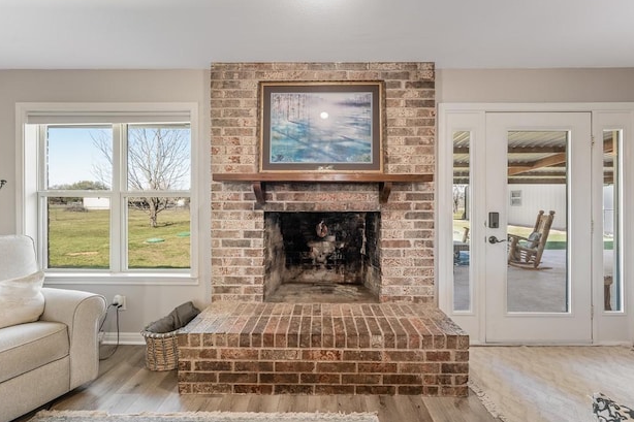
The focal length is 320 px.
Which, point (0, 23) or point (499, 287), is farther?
point (499, 287)

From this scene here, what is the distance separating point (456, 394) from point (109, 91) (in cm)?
336

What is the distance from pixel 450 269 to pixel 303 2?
7.10 ft

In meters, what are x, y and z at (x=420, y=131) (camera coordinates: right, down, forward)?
(0.81, -0.62, 2.49)

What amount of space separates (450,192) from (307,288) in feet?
4.83

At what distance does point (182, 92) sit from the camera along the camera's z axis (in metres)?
2.63

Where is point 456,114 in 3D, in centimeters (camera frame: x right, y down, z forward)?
(113, -78, 258)

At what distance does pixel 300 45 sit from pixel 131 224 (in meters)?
2.05

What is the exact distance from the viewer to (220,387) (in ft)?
6.38

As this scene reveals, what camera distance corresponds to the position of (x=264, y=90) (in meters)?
2.51

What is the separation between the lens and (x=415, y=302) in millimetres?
2501

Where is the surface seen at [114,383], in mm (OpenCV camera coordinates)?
(-1303, 1109, 2084)

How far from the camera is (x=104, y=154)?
2838mm

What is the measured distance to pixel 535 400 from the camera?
1867mm

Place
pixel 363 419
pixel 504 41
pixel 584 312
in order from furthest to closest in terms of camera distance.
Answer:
1. pixel 584 312
2. pixel 504 41
3. pixel 363 419

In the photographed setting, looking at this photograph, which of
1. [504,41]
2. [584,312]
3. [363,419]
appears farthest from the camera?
[584,312]

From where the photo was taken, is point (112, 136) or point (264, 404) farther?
point (112, 136)

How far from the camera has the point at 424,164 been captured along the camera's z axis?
8.18ft

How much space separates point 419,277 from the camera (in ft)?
8.21

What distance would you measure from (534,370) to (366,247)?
151 centimetres

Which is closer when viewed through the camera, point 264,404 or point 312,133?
point 264,404

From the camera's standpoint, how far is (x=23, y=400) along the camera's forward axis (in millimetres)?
1702

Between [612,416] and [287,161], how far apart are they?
2.16 meters
